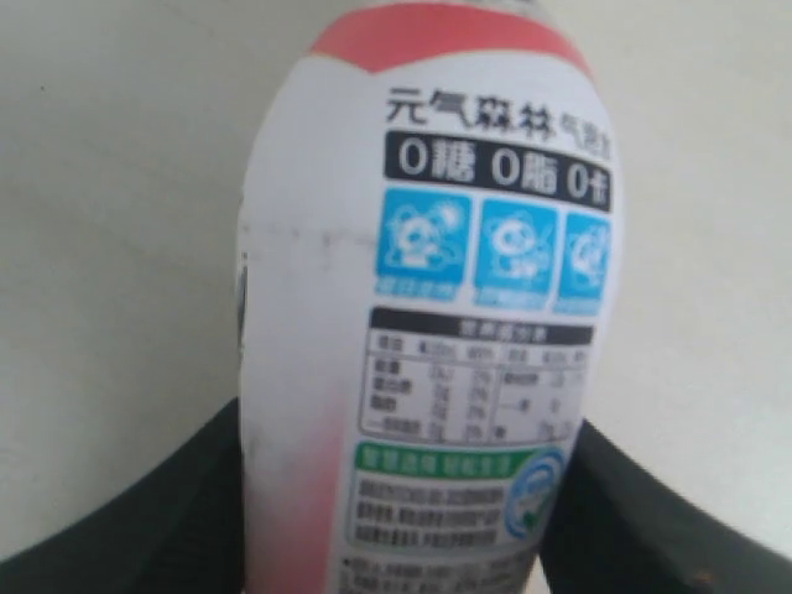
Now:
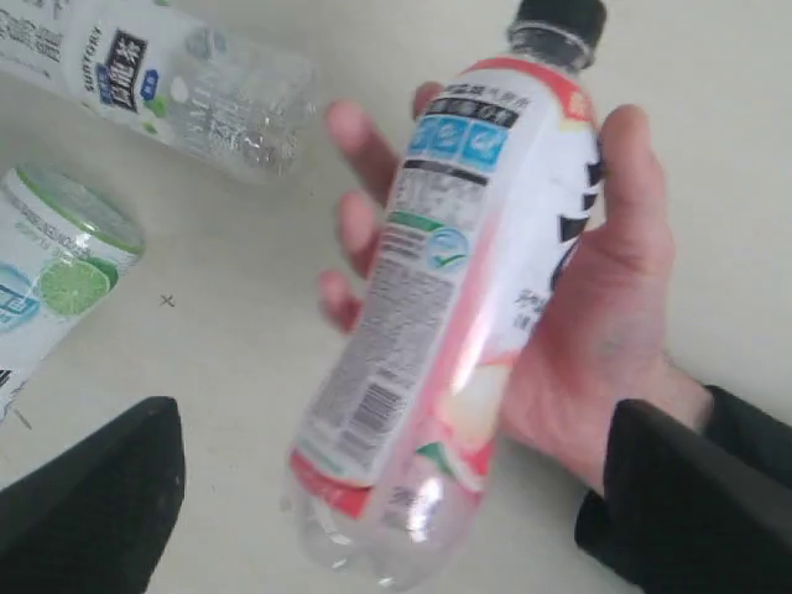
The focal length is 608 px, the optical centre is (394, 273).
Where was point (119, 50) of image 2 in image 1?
out of view
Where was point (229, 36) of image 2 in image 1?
out of view
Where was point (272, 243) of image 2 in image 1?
out of view
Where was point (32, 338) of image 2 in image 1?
out of view
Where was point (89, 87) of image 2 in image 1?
out of view
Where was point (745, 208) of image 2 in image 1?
out of view
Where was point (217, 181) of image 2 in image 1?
out of view
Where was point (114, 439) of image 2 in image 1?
on the gripper
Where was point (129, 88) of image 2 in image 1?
out of view
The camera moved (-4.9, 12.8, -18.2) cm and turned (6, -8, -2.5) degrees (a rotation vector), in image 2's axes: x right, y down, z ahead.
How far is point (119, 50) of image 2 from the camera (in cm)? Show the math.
Same point in image 1: out of view, so can't triangulate
Estimated depth ≈ 28.7 cm
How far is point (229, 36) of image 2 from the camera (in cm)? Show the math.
Same point in image 1: out of view, so can't triangulate
Estimated depth ≈ 29.9 cm
